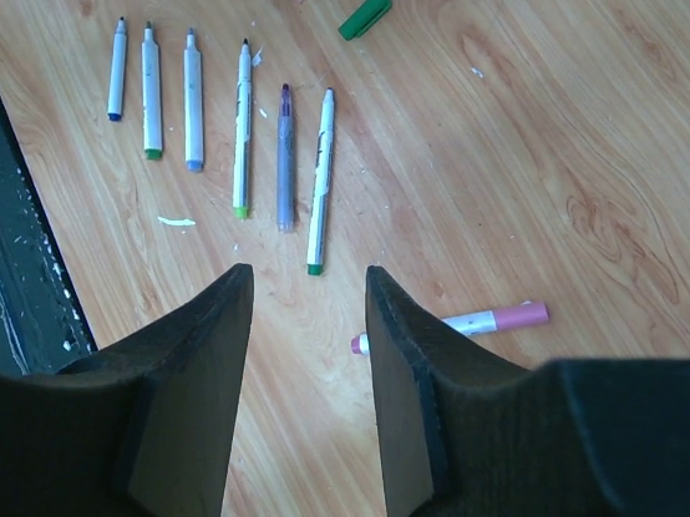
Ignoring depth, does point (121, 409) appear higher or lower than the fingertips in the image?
Lower
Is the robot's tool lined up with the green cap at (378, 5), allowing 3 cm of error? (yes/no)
No
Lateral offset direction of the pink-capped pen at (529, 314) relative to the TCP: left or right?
Right
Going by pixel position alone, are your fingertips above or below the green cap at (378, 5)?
Below
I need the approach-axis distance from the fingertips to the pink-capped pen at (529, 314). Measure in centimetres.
6.0 cm
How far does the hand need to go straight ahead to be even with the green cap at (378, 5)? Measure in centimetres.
23.9 cm
